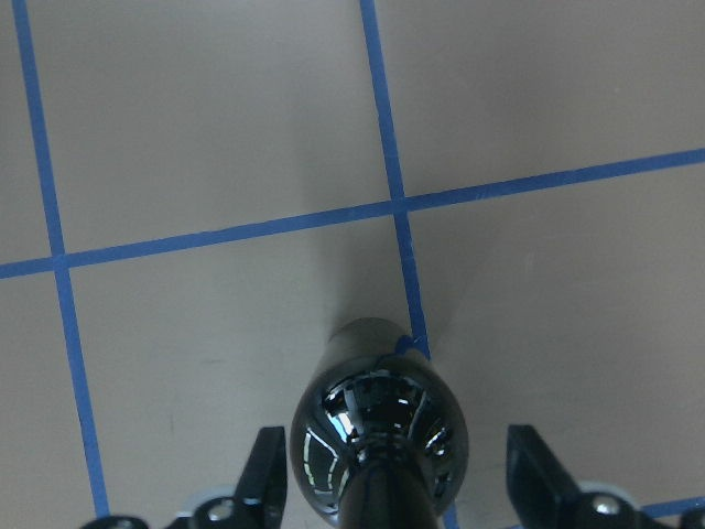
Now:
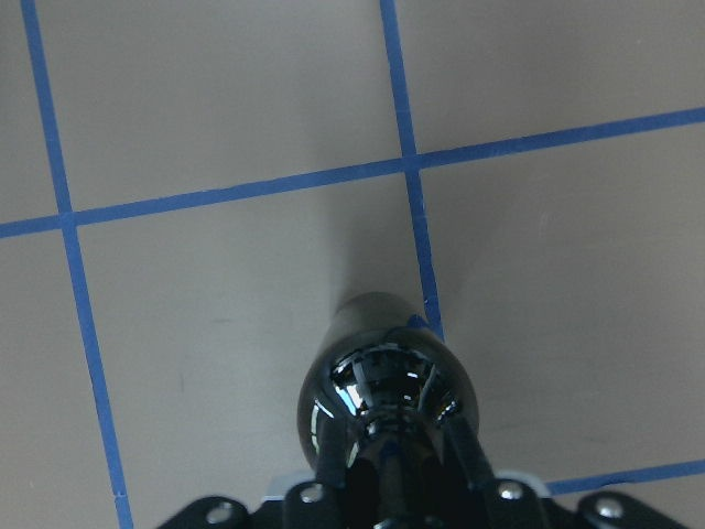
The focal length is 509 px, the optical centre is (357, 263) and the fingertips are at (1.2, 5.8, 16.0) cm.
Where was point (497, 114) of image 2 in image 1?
[481, 159]
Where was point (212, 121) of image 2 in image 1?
[204, 166]
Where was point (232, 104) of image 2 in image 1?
[225, 150]
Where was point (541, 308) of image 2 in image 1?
[529, 346]
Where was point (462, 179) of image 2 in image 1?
[449, 221]
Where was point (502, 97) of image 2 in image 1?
[486, 143]
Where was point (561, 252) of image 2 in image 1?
[546, 292]
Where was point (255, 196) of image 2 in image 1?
[246, 238]
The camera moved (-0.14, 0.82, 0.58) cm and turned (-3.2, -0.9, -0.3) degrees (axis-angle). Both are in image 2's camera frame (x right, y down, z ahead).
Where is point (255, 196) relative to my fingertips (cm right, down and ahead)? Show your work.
In image 1: (246, 238)
Lens distortion: small
With the camera's turn undone = (246, 238) rotated by (3.2, 0.9, 0.3) degrees = (254, 209)
Disparity in y = 209 - 196 = 13 px
Pixels from centre = 209 - 263 = -54 px
Depth = (focal length * move down - pixels from centre * move ahead) / disparity = (509 * 0.82 - (-54) * 0.58) / 13 = (417.38 - (-31.32)) / 13 = 448.7 / 13 = 34.5 cm
Right of the camera = (x - centre x) * depth / focal length = (255 - 357) * 34.5 / 509 = -6.9 cm
Down from the camera = (y - centre y) * depth / focal length = (196 - 263) * 34.5 / 509 = -4.5 cm
From the fingertips = (right, down, depth) - fingertips = (-6.9, -4.5, 34.5) - (1.2, 5.8, 16.0) = (-8.1, -10.3, 18.5) cm
Between the fingers? no
